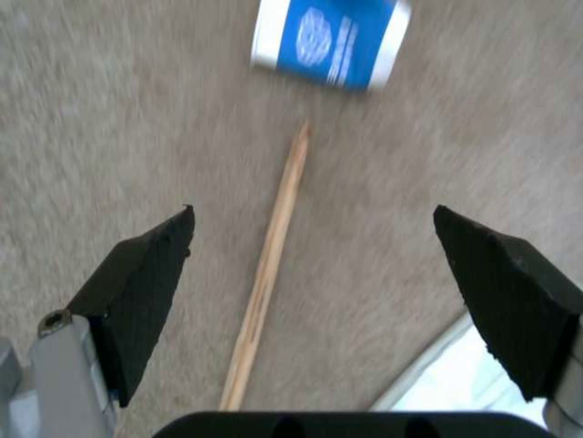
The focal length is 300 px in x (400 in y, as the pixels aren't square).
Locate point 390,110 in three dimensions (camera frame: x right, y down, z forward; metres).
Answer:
(0.074, -0.062, 0.223)

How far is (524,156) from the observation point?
0.775 ft

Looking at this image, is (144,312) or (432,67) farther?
(432,67)

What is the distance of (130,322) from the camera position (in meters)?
0.080

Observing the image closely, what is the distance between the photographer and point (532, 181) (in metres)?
0.236

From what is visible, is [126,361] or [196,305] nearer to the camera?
[126,361]

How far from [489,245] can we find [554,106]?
9.06 inches

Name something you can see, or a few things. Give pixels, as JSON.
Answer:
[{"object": "wooden stick", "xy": [267, 268]}]

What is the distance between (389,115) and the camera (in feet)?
0.731

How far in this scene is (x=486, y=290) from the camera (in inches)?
3.65

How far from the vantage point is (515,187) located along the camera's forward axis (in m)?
0.234

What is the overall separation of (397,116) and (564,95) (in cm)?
15.1

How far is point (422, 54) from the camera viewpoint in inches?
8.93

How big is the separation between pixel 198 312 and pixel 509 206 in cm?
25.3

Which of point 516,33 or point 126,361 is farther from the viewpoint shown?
point 516,33

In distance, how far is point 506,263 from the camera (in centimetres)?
8.5

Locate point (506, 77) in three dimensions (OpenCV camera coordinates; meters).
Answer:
(0.173, -0.086, 0.238)

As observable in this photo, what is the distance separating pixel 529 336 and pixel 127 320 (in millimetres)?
107
